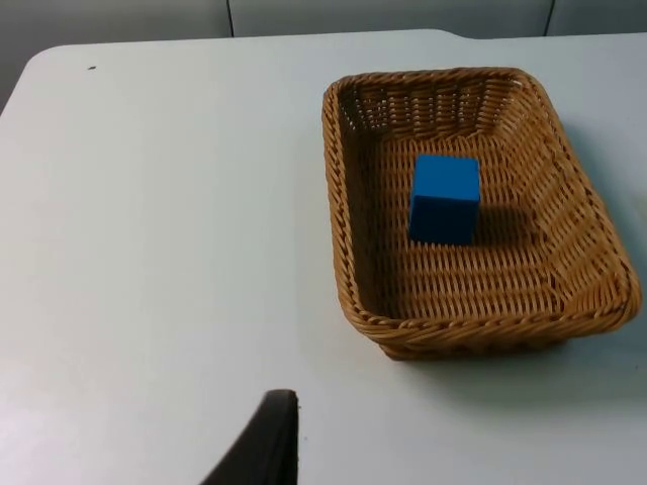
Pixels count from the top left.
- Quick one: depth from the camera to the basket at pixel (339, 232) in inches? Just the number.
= 17.9
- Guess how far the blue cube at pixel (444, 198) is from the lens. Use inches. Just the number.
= 18.8
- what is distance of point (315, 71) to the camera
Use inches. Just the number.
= 28.0
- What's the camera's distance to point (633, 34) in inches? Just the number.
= 29.1
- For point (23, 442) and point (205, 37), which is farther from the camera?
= point (205, 37)
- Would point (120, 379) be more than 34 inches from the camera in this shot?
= No.
